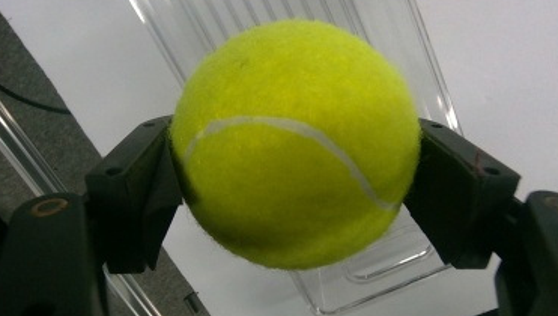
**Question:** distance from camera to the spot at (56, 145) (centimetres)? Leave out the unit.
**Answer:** 96

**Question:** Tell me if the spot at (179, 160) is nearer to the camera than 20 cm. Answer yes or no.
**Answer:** yes

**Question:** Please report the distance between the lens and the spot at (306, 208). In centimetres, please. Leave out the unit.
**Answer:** 8

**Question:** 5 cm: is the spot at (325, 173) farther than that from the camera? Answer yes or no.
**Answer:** yes

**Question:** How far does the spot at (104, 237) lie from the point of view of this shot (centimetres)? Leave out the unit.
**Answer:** 8

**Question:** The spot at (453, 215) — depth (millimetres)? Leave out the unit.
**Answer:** 86

